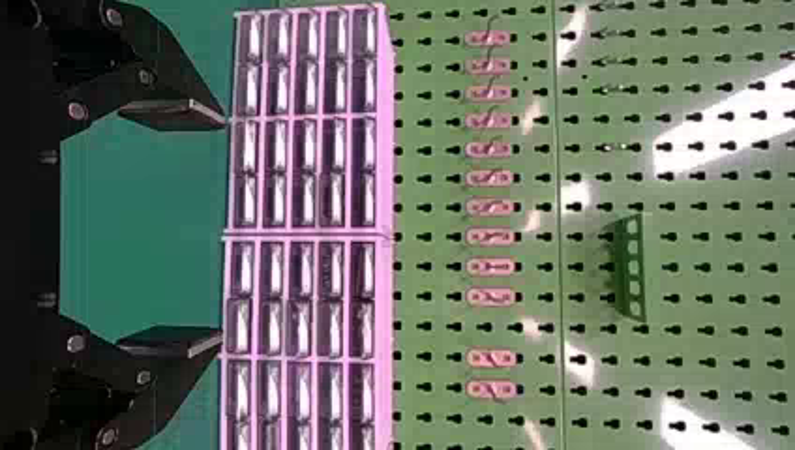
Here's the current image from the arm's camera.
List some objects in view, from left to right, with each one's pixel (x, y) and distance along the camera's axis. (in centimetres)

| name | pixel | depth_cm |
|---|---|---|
| pink drawer organizer | [306, 357] | 53.2 |
| pink pegboard hook | [475, 357] | 66.0 |
| pink pegboard hook | [479, 66] | 70.4 |
| pink pegboard hook | [480, 297] | 66.8 |
| pink pegboard hook | [486, 267] | 67.3 |
| pink pegboard hook | [488, 207] | 68.2 |
| pink pegboard hook | [488, 237] | 67.7 |
| pink pegboard hook | [488, 38] | 70.7 |
| pink pegboard hook | [490, 92] | 69.7 |
| pink pegboard hook | [492, 119] | 69.4 |
| pink pegboard hook | [494, 149] | 69.0 |
| pink pegboard hook | [494, 177] | 68.5 |
| pink pegboard hook | [495, 390] | 65.1 |

